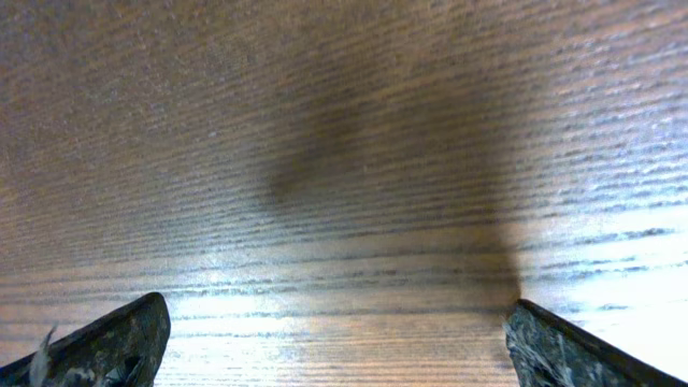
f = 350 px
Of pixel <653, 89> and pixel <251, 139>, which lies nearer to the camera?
pixel <653, 89>
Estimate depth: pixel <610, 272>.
about 0.088 m
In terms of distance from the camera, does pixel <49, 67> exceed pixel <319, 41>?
yep
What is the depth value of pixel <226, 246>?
about 0.120 m
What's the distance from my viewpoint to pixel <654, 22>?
about 0.069 m
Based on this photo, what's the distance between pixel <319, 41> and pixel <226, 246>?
about 0.074 m
